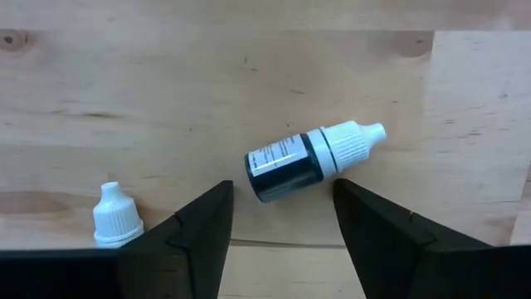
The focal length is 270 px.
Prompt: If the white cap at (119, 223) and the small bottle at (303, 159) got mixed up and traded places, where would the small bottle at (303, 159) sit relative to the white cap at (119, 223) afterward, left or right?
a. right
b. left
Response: b. left

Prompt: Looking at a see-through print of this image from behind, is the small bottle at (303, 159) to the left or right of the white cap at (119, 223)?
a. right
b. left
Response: b. left

